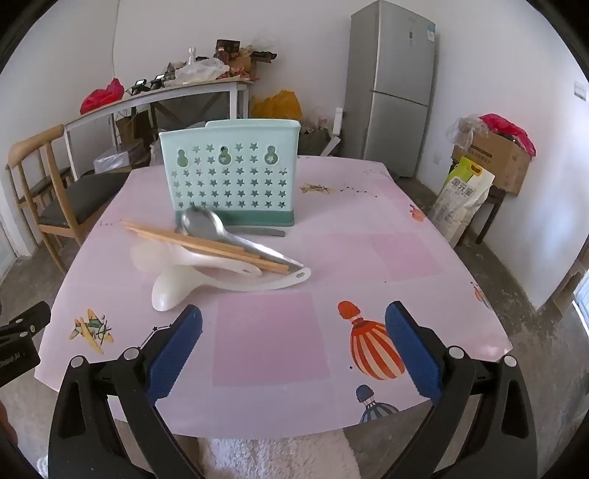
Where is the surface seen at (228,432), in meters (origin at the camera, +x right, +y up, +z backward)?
(-0.047, -0.139, -0.120)

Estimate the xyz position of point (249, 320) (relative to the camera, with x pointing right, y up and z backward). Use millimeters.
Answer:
(-40, -73, -205)

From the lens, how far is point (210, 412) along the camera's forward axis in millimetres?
130

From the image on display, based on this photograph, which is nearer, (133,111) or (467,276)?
(467,276)

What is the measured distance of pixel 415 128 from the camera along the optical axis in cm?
159.4

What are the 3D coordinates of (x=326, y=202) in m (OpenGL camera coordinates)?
(0.062, 0.073, -0.397)

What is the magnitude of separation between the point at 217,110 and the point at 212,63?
0.933 metres

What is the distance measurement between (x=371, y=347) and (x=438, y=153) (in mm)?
2083

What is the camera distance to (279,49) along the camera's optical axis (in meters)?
1.521

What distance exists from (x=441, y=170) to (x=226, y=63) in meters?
1.907

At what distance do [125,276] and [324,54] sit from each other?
7.698ft

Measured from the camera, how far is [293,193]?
0.304 m

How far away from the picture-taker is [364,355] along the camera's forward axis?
178 mm

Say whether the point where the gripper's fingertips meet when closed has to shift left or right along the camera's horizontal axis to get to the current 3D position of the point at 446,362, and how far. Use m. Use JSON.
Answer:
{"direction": "right", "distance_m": 0.054}

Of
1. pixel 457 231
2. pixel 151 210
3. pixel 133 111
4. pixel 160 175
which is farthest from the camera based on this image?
pixel 133 111

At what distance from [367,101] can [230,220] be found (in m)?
1.764

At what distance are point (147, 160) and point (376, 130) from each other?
171.4cm

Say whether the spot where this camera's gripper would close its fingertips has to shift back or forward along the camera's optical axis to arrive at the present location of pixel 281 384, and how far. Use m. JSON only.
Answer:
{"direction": "forward", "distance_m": 0.027}

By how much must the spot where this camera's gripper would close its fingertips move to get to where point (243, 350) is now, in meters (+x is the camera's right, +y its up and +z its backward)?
(-0.043, -0.056, -0.050)

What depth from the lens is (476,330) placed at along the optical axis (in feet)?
0.614

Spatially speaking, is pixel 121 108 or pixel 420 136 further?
pixel 420 136

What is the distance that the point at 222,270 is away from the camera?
0.252 metres

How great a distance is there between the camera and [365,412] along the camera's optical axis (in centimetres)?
13.7

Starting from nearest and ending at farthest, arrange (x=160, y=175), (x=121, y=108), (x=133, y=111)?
1. (x=160, y=175)
2. (x=121, y=108)
3. (x=133, y=111)

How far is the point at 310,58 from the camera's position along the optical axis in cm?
160.6

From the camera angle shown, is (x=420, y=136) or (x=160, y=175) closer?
(x=160, y=175)

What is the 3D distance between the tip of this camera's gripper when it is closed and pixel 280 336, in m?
0.081
